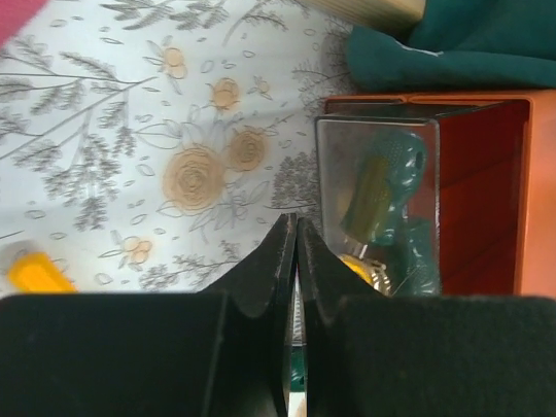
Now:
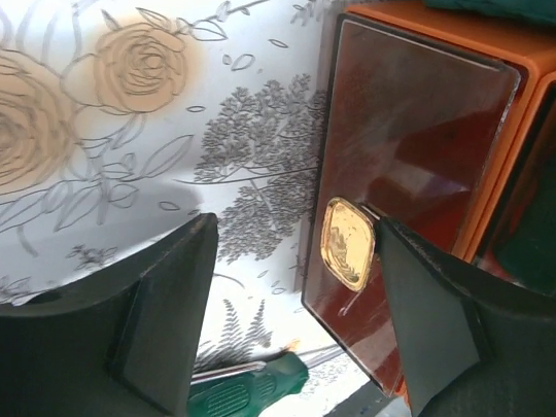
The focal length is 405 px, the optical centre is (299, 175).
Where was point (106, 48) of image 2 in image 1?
[234, 143]
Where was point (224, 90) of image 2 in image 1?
[280, 158]
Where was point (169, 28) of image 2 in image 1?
[256, 132]
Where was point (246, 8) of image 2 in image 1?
[285, 119]
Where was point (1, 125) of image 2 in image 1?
[199, 177]
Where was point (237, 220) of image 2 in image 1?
hidden
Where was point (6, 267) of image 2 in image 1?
[196, 248]
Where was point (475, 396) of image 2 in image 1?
on the gripper
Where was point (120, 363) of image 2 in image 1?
on the gripper
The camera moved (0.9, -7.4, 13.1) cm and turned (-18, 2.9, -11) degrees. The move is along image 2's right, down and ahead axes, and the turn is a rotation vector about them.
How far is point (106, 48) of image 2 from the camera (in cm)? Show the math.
Match in image 1: (234, 143)
Lens distortion: small
Corrected for the turn = (234, 143) rotated by (18, -2.9, 11) degrees = (227, -9)
Shift in x = 227 - 106 = 121 px
Pixels from centre = 227 - 299 = -72 px
Depth = (focal length × move right - pixels from centre × move ahead) / shift = (405 × 0.9 - (-72) × 13.1) / 121 = (364.5 - (-943.2)) / 121 = 1307.7 / 121 = 10.8 cm
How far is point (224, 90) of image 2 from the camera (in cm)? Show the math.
Match in image 1: (280, 158)
Lens distortion: small
Corrected for the turn = (280, 158) rotated by (18, -2.9, 11) degrees = (274, 19)
Shift in y = 19 - 90 = -71 px
Pixels from centre = 19 - 175 = -156 px
Depth = (focal length × move down - pixels from centre × move ahead) / shift = (405 × (-7.4) - (-156) × 13.1) / (-71) = (-2997 - (-2043.6)) / (-71) = -953.4 / (-71) = 13.4 cm
